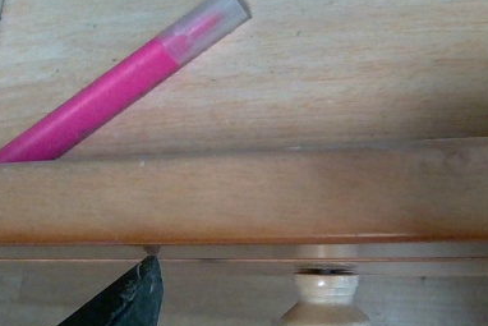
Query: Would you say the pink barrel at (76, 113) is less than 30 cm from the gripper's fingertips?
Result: yes
